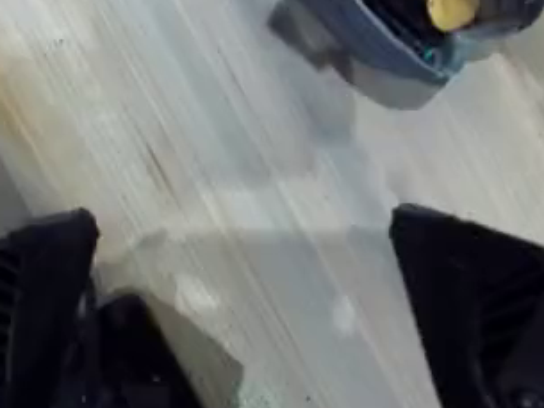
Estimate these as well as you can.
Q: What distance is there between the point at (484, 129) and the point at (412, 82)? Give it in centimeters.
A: 4.8 cm
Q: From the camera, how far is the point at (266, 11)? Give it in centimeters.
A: 36.2 cm
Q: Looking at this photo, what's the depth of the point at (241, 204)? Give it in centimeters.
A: 36.8 cm
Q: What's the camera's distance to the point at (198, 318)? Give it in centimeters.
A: 37.0 cm
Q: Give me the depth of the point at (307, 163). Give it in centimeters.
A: 36.8 cm
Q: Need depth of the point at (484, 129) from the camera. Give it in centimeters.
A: 37.3 cm
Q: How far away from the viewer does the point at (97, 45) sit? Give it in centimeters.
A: 35.8 cm
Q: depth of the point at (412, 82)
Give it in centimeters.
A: 36.9 cm
